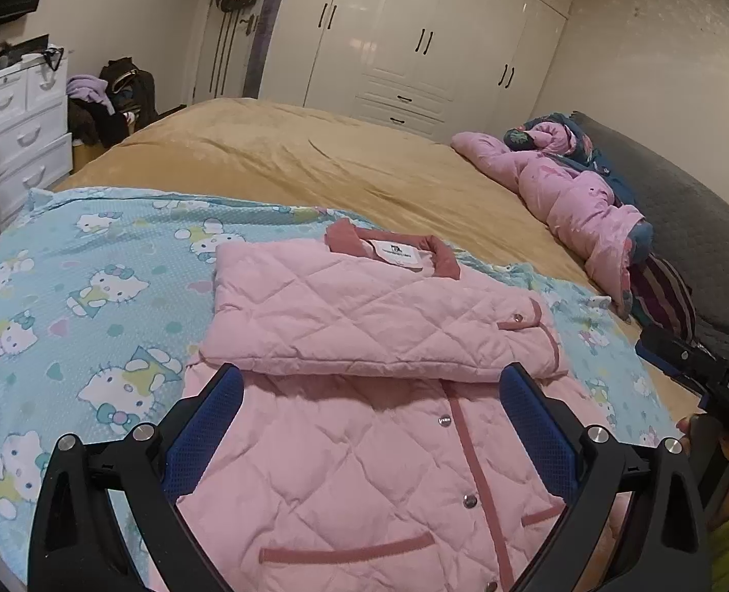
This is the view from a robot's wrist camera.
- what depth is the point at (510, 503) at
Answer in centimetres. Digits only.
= 24.4
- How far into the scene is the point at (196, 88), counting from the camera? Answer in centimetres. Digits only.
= 233.3
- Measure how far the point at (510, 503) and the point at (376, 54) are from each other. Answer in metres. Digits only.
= 2.700
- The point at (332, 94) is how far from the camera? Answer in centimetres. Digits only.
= 215.5
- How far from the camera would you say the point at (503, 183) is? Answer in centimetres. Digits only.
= 132.7
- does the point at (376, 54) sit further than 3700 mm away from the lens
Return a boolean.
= False
